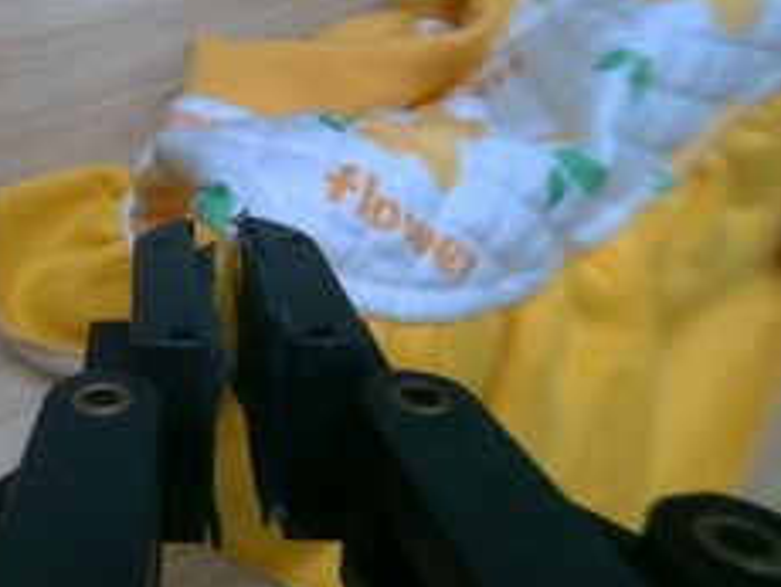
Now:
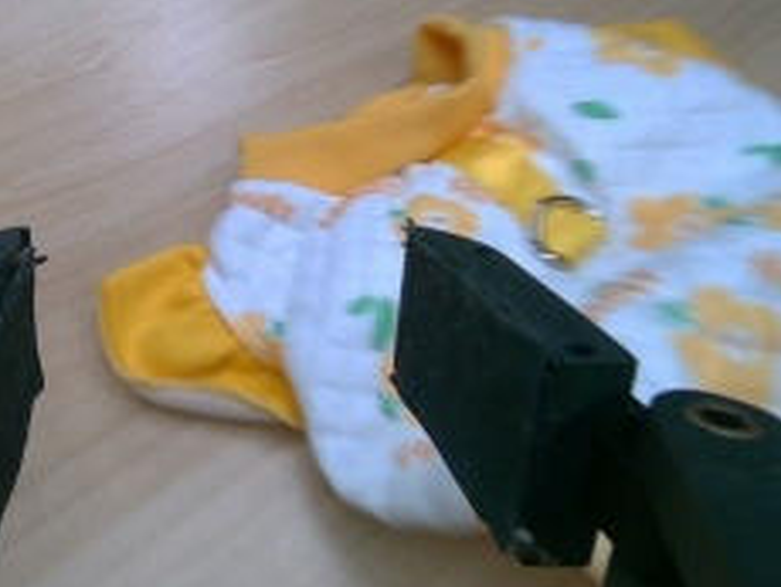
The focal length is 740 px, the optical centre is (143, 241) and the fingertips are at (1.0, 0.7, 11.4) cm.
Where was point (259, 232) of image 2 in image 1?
[196, 164]
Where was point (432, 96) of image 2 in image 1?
[426, 35]
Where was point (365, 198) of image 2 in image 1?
[326, 142]
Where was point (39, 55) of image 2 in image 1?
out of view
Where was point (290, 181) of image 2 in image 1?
[245, 108]
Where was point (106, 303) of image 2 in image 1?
out of view
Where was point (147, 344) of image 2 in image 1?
[40, 287]
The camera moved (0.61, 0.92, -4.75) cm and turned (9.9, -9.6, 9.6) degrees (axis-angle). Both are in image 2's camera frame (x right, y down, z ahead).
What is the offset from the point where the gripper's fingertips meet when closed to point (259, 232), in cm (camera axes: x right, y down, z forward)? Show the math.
Same point in image 1: (196, 164)
Lens distortion: small
Without the rotation = (196, 164) rotated by (-9.9, 9.6, -9.6) degrees = (319, 273)
Parallax in x = 319 − 259 = 60 px
Pixels from centre = 319 − 143 = 176 px
Depth = (focal length × move right − pixels from centre × move ahead) ÷ parallax = (740 × 0.61 − 176 × (-4.75)) ÷ 60 = (451.4 − (-836)) ÷ 60 = 1287.4 ÷ 60 = 21.5 cm
Right of the camera = (x − centre x) × depth ÷ focal length = (259 − 143) × 21.5 ÷ 740 = 3.4 cm
Down from the camera = (y − centre y) × depth ÷ focal length = (232 − 241) × 21.5 ÷ 740 = -0.3 cm
Offset = (right, down, depth) − fingertips = (3.4, -0.3, 21.5) − (1.0, 0.7, 11.4) = (2.4, -1.0, 10.1) cm
Between the fingers? no
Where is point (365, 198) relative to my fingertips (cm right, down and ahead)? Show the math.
Same point in image 1: (326, 142)
Lens distortion: small
Without the rotation = (326, 142) rotated by (-9.9, 9.6, -9.6) degrees = (452, 227)
Parallax in x = 452 − 365 = 87 px
Pixels from centre = 452 − 143 = 309 px
Depth = (focal length × move right − pixels from centre × move ahead) ÷ parallax = (740 × 0.61 − 309 × (-4.75)) ÷ 87 = (451.4 − (-1467.75)) ÷ 87 = 1919.15 ÷ 87 = 22.1 cm
Right of the camera = (x − centre x) × depth ÷ focal length = (365 − 143) × 22.1 ÷ 740 = 6.6 cm
Down from the camera = (y − centre y) × depth ÷ focal length = (198 − 241) × 22.1 ÷ 740 = -1.3 cm
Offset = (right, down, depth) − fingertips = (6.6, -1.3, 22.1) − (1.0, 0.7, 11.4) = (5.6, -2.0, 10.7) cm
Between the fingers? no
